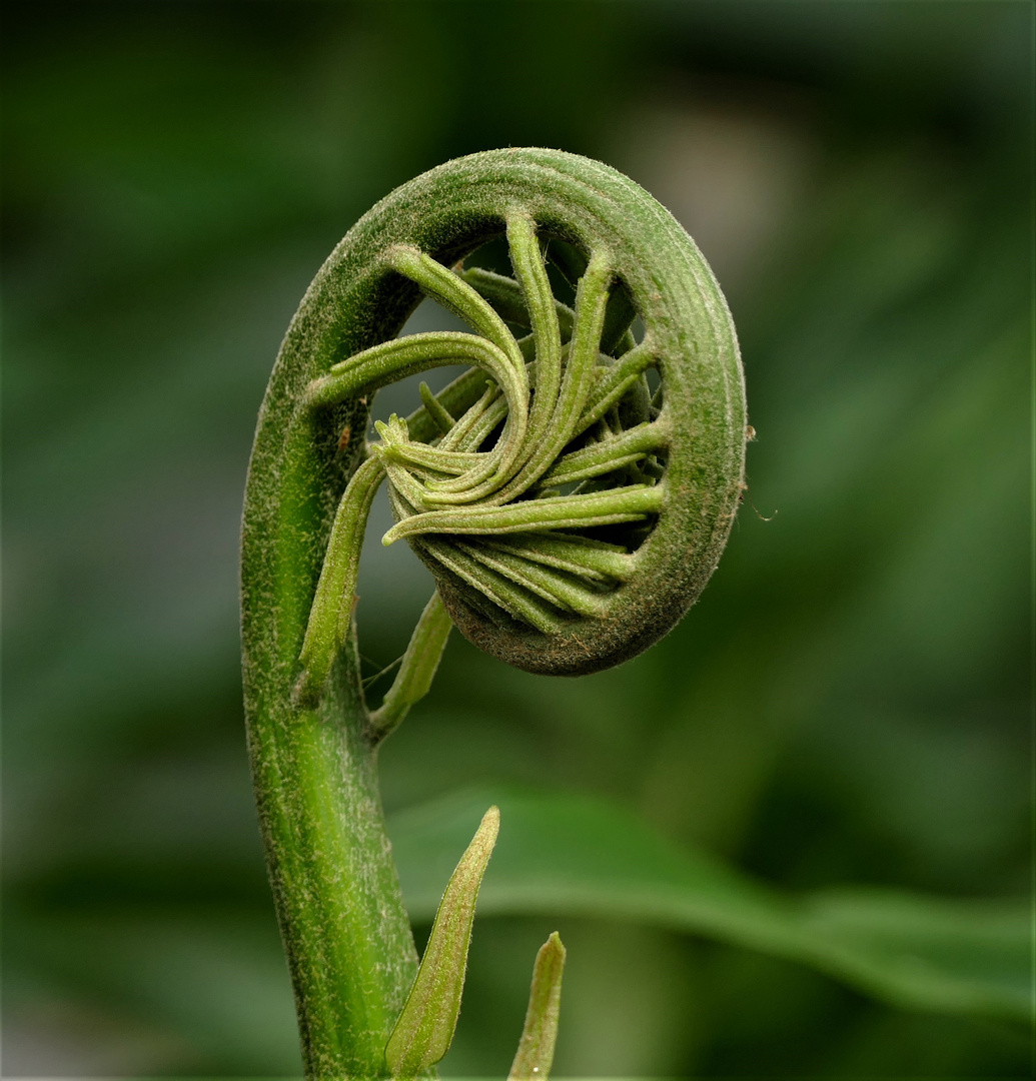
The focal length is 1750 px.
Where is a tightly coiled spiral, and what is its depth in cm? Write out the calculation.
Pixel: (535, 409)
Opposite edges: (491, 154), (569, 674)
Size in pixels = √((569 - 491)² + (674 - 154)²) = 526 px
Physical size ≈ 4.4 cm
Distance from the camera = focal length · physical size / size in pixels = 1750 · 4.4 / 526 = 14.6 cm
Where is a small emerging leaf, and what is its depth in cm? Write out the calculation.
Pixel: (441, 964)
Opposite edges: (406, 1077), (493, 807)
Size in pixels = √((493 - 406)² + (1077 - 807)²) = 284 px
Physical size ≈ 2.4 cm
Distance from the camera = focal length · physical size / size in pixels = 1750 · 2.4 / 284 = 14.8 cm
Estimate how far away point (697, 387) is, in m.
0.140
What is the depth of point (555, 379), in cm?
14.6
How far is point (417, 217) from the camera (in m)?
0.151
